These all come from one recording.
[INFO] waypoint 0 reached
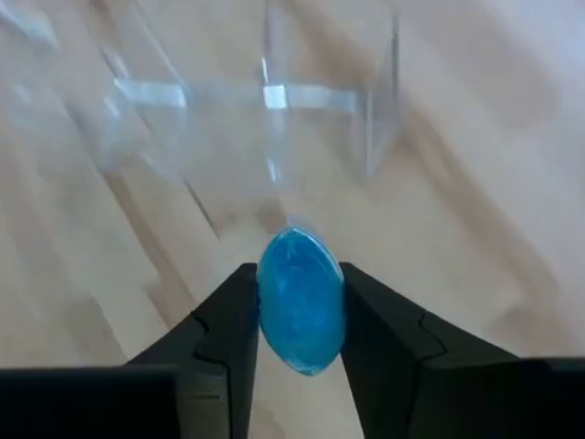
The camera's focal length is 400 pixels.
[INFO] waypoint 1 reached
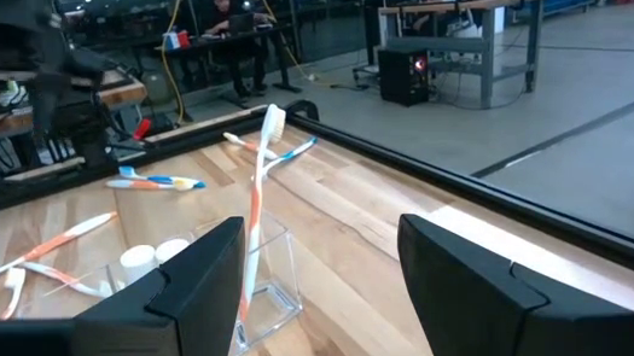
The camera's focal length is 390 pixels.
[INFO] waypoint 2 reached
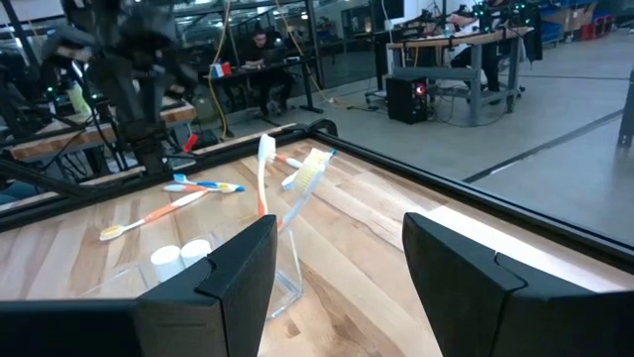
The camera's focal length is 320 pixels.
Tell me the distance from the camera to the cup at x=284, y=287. The cup at x=284, y=287 sits about 13.3 inches away.
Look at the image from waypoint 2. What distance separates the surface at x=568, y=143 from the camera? Approximately 99.4 inches.
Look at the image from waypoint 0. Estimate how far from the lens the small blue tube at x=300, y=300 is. Roughly 3.4 inches from the viewpoint.
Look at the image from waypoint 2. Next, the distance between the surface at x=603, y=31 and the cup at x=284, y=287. ~300.9 inches
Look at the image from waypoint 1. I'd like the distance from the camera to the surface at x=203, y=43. 165.8 inches from the camera.
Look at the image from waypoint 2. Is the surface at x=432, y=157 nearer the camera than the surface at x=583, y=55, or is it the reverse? Closer: the surface at x=432, y=157
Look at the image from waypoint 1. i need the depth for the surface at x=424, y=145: About 110.5 inches.
